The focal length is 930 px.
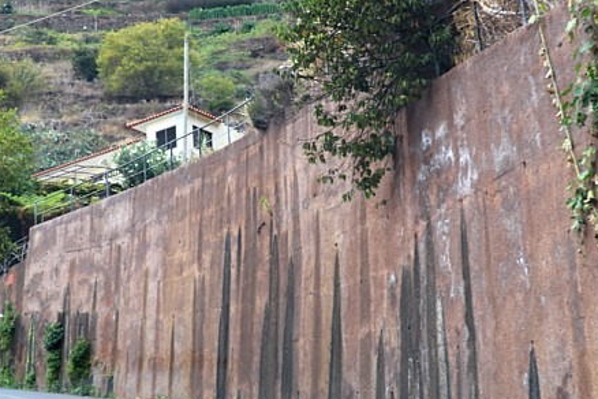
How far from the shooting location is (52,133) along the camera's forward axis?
64992 mm

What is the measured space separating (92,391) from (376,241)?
17726 millimetres

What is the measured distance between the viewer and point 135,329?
28.9 metres

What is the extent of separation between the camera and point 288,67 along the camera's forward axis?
16319 millimetres

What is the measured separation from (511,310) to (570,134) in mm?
2572

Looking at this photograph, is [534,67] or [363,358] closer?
[534,67]

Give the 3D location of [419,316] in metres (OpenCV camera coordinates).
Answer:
(1.86, 1.80, 14.55)

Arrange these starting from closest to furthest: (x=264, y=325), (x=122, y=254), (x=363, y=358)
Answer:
(x=363, y=358), (x=264, y=325), (x=122, y=254)

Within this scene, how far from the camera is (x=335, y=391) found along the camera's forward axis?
1747cm

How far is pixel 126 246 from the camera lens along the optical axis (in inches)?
1189

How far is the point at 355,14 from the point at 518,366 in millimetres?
5803

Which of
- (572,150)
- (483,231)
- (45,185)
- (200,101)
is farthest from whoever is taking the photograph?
(200,101)

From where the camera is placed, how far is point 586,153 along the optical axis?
387 inches

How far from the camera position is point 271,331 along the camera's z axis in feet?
68.4

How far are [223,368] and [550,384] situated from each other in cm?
1343

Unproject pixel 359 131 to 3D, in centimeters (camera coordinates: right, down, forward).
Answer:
(103, -115, 1595)

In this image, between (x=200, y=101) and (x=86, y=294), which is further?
(x=200, y=101)

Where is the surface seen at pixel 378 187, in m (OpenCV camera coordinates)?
(1.38, -0.20, 16.35)

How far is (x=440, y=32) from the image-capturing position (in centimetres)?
1447

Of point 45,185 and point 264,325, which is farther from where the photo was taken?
point 45,185

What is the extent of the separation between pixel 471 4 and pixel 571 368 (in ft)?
19.7

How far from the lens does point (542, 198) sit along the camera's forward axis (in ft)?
36.5

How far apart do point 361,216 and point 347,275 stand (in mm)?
1179
